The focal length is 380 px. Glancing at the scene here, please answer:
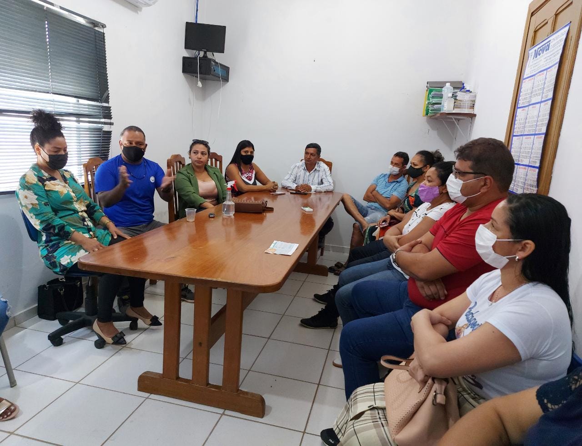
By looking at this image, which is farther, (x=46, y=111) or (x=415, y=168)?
(x=415, y=168)

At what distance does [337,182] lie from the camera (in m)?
4.53

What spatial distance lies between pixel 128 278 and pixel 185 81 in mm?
2573

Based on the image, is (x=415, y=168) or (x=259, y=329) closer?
(x=259, y=329)

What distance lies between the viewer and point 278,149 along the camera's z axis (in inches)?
181

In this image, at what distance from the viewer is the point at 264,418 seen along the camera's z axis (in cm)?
179

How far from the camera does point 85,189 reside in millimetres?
2768

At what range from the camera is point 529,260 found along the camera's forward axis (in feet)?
3.48

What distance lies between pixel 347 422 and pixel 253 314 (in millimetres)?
1672

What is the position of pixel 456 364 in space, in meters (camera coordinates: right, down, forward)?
(0.45, 0.39, 1.03)

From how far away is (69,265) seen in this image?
7.16ft

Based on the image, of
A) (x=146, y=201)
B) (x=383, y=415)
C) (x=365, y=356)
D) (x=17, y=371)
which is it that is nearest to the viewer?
(x=383, y=415)

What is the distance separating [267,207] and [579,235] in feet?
6.73

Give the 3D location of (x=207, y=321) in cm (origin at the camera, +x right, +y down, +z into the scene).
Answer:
(-40, 47, 180)

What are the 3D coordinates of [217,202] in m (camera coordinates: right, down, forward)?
(-0.68, -0.19, 3.45)

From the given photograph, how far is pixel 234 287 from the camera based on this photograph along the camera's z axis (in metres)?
1.47

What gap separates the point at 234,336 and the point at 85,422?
2.45 feet

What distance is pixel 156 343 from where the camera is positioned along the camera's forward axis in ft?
7.84

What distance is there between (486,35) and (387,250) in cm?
218

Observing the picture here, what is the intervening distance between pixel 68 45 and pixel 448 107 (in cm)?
320

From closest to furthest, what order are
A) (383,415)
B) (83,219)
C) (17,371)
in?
(383,415), (17,371), (83,219)

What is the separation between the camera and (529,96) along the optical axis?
6.85 ft

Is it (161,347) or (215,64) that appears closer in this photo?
(161,347)
